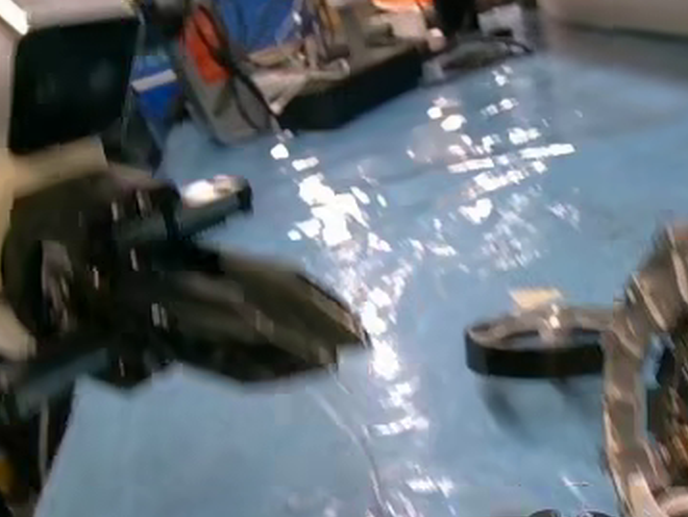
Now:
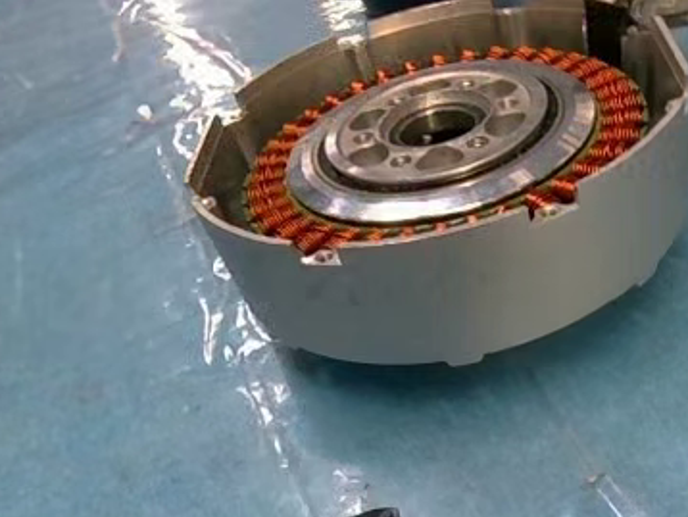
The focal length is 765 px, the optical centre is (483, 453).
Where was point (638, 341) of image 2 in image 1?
out of view
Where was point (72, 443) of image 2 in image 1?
out of view
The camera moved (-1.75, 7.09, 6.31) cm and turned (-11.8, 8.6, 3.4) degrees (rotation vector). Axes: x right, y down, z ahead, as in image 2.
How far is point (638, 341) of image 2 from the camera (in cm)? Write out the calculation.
In image 1: out of view, so can't triangulate
Depth ≈ 14.2 cm
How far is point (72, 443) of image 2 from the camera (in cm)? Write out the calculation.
In image 1: out of view, so can't triangulate
Depth ≈ 15.3 cm
